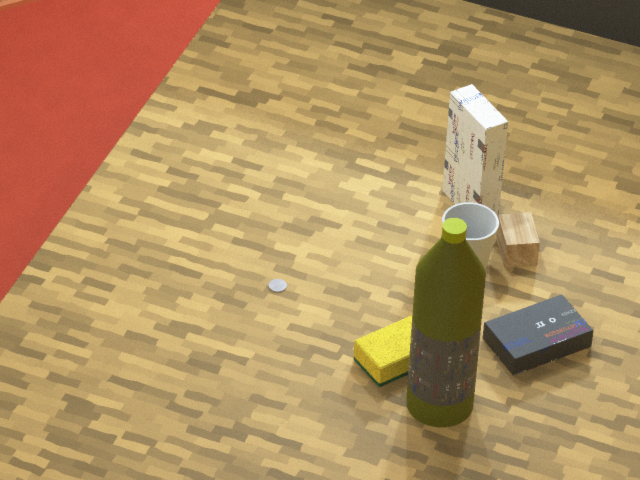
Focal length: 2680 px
Taking depth into account, what's the distance between the sponge at (385, 352) and the bottle at (445, 330), in m?

0.18

Depth reading at the spot at pixel (358, 472), in m?

3.40

The block at (517, 240) to the box at (474, 150), how far, in m?

0.14

Depth reading at the sponge at (385, 352), in m?

3.51

